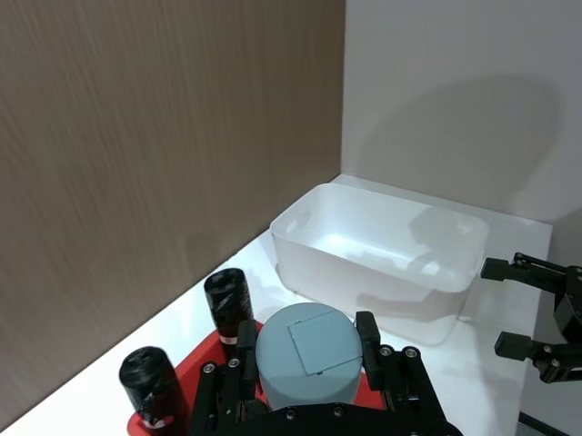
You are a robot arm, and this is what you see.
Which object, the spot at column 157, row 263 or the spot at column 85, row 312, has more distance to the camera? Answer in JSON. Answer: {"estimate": "spot at column 157, row 263"}
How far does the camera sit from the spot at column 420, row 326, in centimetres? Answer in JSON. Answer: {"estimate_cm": 47.5}
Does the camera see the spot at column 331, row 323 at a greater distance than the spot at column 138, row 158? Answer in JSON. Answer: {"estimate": false}
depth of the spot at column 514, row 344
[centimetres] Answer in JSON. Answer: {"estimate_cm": 23.6}
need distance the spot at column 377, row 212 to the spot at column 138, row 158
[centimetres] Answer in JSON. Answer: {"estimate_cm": 40.7}
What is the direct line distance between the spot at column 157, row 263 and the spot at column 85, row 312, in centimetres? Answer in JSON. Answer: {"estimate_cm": 11.6}
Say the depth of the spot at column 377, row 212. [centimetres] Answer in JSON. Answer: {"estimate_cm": 65.2}
